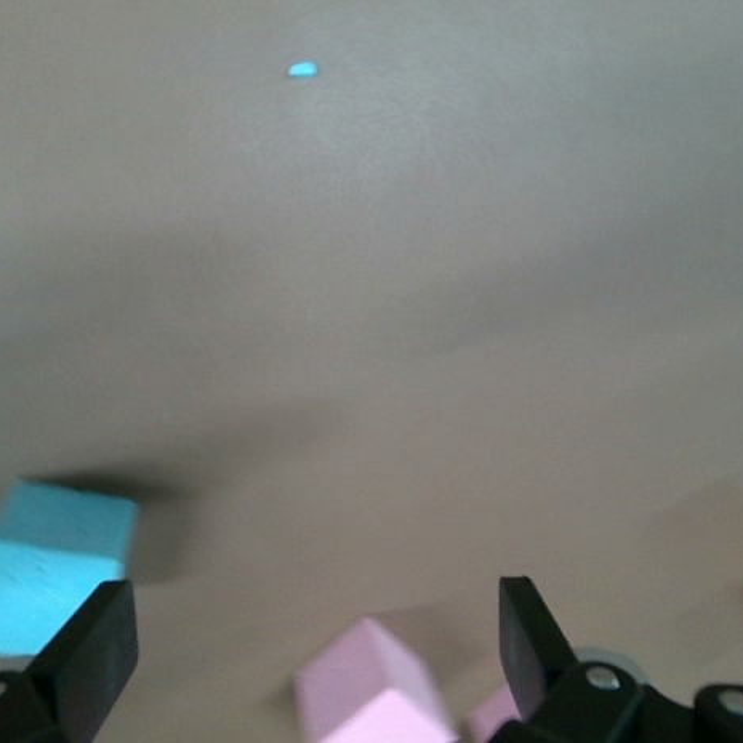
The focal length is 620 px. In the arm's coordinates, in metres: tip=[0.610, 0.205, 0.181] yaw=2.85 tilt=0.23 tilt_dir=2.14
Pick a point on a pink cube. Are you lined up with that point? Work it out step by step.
Pink cube: pixel (364, 690)
Where the gripper would land: (275, 383)
Offset right in the image ≈ 0.038 m
Offset up in the image ≈ -0.170 m
Image right, in the arm's axes = (cos(yaw), sin(yaw)) = (cos(2.85), sin(2.85)) = (-0.958, 0.287)
Image up, in the arm's axes = (-sin(yaw), cos(yaw)) = (-0.287, -0.958)
Move = offset right * image right + offset up * image up = 0.038 * (-0.958, 0.287) + (-0.170) * (-0.287, -0.958) = (0.012, 0.174) m
New position = tip + move = (0.610, 0.205) + (0.012, 0.174) = (0.622, 0.379) m
Length of the move = sqrt(0.012^2 + 0.174^2) = 0.174 m
Lined up (within 0.02 m)? 0.174 >= 0.02, so no
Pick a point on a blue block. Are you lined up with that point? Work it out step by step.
Blue block: pixel (55, 542)
Where the gripper would land: (275, 383)
Offset right in the image ≈ -0.109 m
Offset up in the image ≈ -0.055 m
Image right, in the arm's axes = (cos(yaw), sin(yaw)) = (cos(2.85), sin(2.85)) = (-0.958, 0.287)
Image up, in the arm's axes = (-sin(yaw), cos(yaw)) = (-0.287, -0.958)
Move = offset right * image right + offset up * image up = -0.109 * (-0.958, 0.287) + (-0.055) * (-0.287, -0.958) = (0.120, 0.021) m
New position = tip + move = (0.610, 0.205) + (0.120, 0.021) = (0.730, 0.226) m
Length of the move = sqrt(0.120^2 + 0.021^2) = 0.122 m
Lined up (within 0.02 m)? 0.122 >= 0.02, so no
